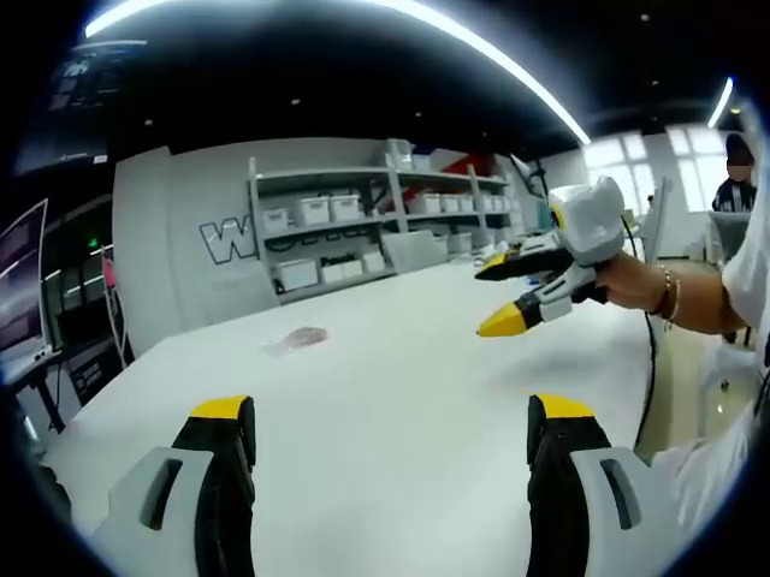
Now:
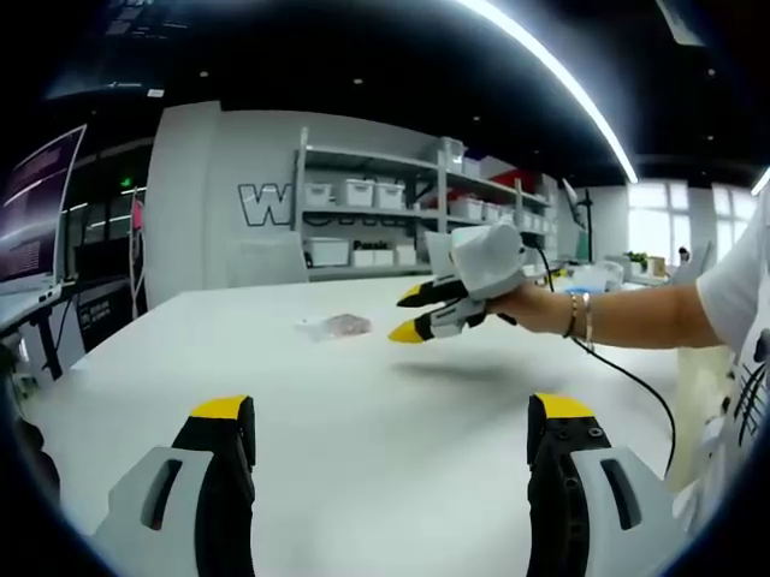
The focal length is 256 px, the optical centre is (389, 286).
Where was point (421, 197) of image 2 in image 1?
[378, 202]
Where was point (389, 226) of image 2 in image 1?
[352, 237]
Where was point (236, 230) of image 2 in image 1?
[204, 270]
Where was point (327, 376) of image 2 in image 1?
[284, 384]
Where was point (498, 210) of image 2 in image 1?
[456, 200]
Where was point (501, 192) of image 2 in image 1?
[455, 182]
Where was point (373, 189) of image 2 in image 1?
[328, 204]
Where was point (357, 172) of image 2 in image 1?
[311, 190]
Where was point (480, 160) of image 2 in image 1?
[430, 154]
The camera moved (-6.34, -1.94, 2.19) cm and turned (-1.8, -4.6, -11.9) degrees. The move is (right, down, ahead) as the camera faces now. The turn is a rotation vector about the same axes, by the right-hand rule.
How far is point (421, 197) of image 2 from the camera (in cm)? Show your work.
Match in image 1: (378, 202)
Lens distortion: small
Without the rotation = (378, 202) rotated by (1.8, 4.6, 11.9) degrees = (417, 194)
Parallax in x = 417 − 421 = -4 px, too small to triangulate
Depth by eye ≈ 325.2 cm
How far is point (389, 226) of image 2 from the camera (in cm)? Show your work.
Match in image 1: (352, 237)
Lens distortion: small
Without the rotation = (352, 237) rotated by (1.8, 4.6, 11.9) degrees = (384, 225)
Parallax in x = 384 − 389 = -5 px, too small to triangulate
Depth by eye ≈ 322.8 cm
